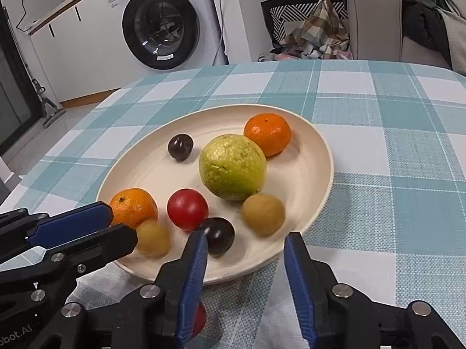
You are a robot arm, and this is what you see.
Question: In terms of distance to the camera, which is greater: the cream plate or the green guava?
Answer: cream plate

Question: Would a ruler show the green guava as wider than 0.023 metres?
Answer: yes

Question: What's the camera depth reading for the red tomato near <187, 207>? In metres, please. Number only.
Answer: 0.176

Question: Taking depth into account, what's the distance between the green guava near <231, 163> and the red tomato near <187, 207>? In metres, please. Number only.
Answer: 0.041

